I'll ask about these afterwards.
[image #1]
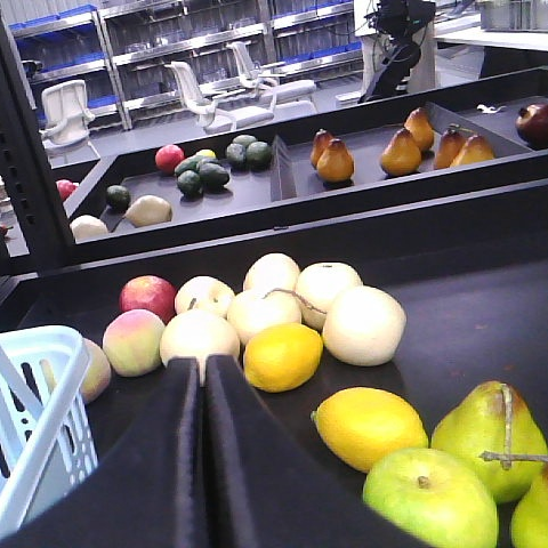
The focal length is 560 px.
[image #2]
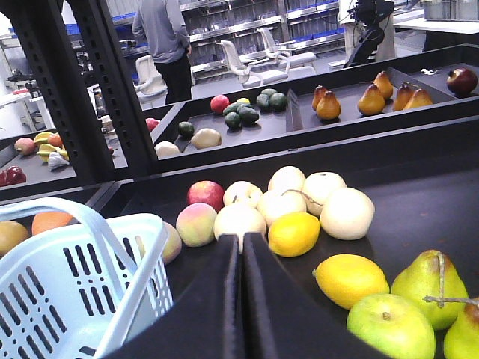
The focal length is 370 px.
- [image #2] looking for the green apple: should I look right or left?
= right
